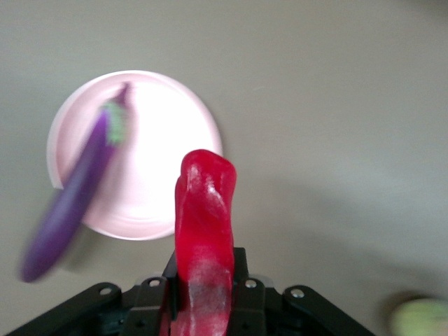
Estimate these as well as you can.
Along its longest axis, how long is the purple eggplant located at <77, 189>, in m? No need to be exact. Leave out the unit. 0.23
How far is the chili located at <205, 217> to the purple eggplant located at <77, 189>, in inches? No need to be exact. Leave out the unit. 9
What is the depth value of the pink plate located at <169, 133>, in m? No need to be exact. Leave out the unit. 0.33
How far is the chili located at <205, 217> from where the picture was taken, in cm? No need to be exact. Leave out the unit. 12
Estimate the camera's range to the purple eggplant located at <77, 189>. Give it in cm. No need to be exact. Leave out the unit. 29
